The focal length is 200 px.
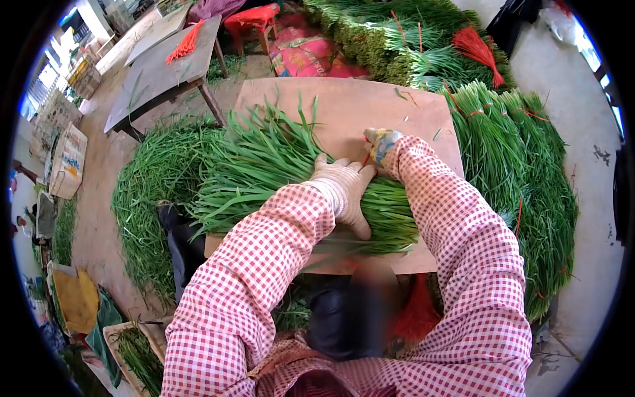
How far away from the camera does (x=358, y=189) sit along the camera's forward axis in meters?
0.313

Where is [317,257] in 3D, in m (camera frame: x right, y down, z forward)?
(-0.003, 0.122, 0.380)

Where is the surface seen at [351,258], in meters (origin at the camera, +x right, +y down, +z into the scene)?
(0.060, 0.123, 0.370)

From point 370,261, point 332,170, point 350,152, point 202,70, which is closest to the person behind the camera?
point 332,170

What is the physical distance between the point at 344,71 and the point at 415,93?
2.103ft

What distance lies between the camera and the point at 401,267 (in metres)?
0.365

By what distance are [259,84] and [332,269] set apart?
1.642 ft

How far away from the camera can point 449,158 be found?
0.420 meters

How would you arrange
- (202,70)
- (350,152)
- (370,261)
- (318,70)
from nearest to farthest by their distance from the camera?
(370,261) < (350,152) < (202,70) < (318,70)

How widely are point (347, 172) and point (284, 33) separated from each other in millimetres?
1360

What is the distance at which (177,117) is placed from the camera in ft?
3.122

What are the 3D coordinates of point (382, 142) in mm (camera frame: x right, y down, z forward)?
(116, -95, 355)

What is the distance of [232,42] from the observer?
3.007ft

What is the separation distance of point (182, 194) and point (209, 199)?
47.9cm

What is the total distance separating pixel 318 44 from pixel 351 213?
1240mm

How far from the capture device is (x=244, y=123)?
0.448 metres

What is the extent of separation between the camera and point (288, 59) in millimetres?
1019

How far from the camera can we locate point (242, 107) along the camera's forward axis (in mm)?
469

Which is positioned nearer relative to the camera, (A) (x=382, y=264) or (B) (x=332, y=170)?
(B) (x=332, y=170)

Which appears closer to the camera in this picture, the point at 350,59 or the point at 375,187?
the point at 375,187

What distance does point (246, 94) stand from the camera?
481 mm

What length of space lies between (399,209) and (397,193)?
0.029 meters
